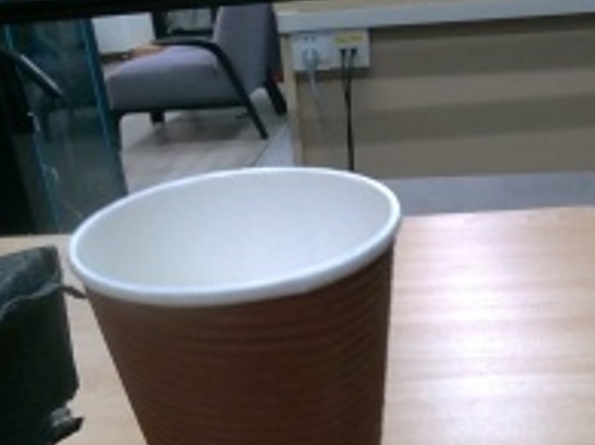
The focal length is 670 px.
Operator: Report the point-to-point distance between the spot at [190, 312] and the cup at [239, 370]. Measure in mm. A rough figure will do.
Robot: 19 mm.
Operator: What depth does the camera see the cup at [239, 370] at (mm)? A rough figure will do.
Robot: 153 mm.
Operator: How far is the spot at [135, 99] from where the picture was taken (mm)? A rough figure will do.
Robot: 3206 mm.
